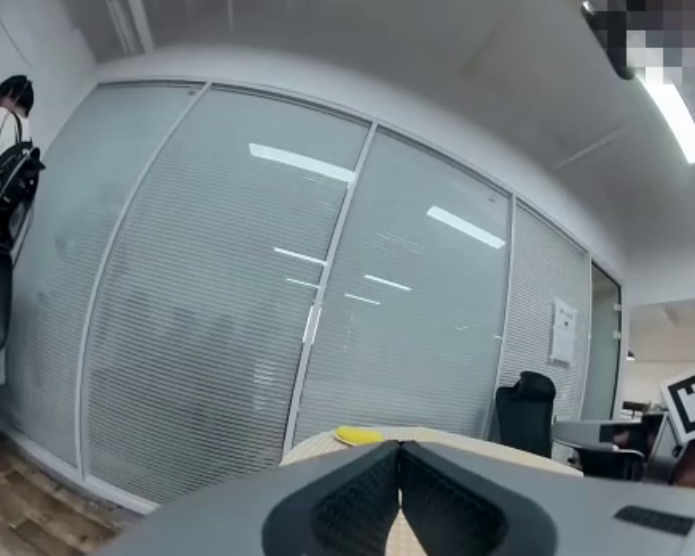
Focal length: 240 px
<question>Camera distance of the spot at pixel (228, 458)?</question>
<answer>84.3 centimeters</answer>
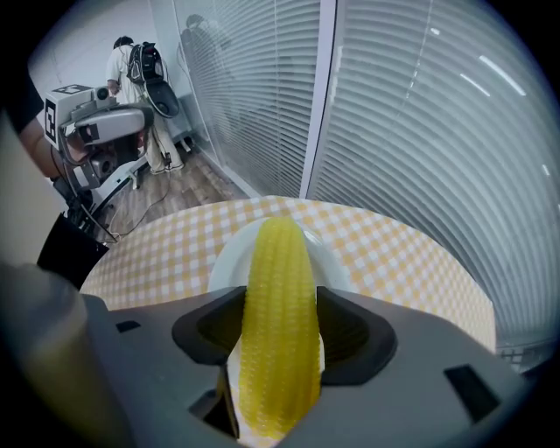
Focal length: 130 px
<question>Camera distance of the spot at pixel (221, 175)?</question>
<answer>132.0 centimeters</answer>
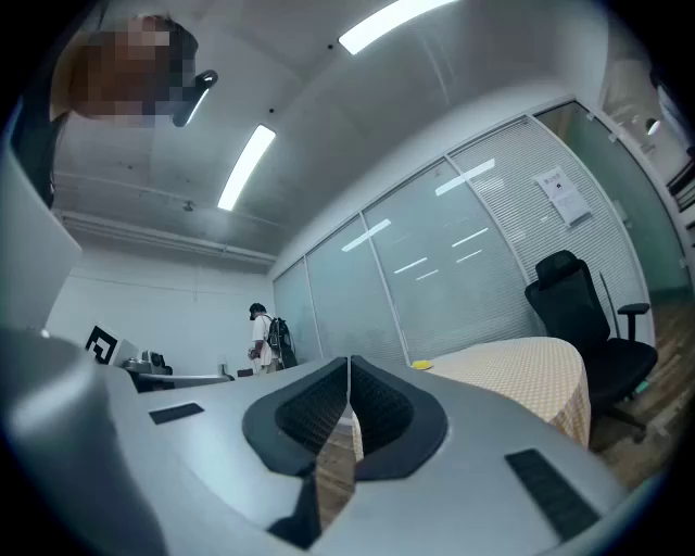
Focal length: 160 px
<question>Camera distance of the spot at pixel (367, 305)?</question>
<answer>163.3 centimeters</answer>
